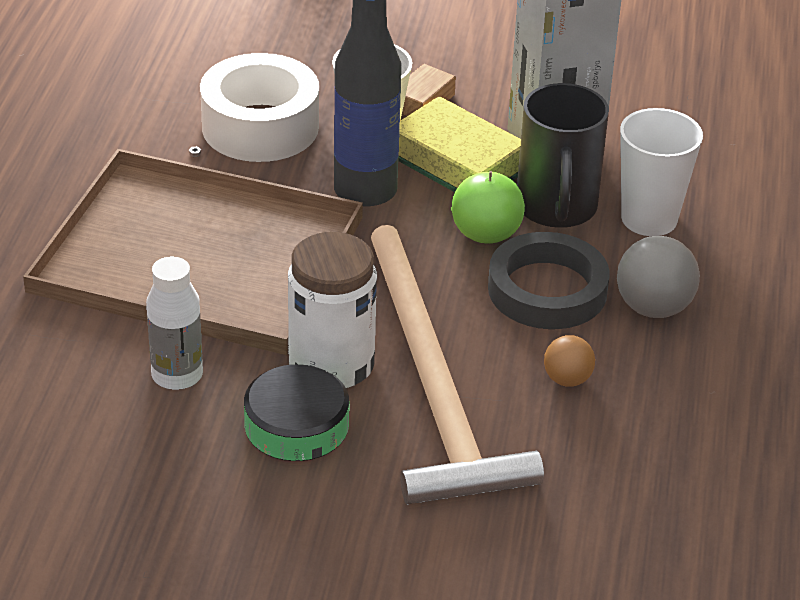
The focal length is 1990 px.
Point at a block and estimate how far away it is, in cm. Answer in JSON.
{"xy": [427, 88], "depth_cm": 195.8}
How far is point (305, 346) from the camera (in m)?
1.628
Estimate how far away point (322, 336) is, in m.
1.613
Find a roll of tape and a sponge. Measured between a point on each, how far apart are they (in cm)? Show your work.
Roll of tape: at (543, 306), depth ≈ 171.1 cm
Sponge: at (455, 144), depth ≈ 186.8 cm
Gap across the image ≈ 16.8 cm
Depth gap = 186.8 - 171.1 = 15.7 cm
Distance = sqrt(gap across the image^2 + depth gap^2) = sqrt(16.8^2 + 15.7^2) = 23.0 cm
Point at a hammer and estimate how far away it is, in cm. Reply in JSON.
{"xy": [443, 399], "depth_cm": 161.7}
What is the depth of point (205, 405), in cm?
164.0
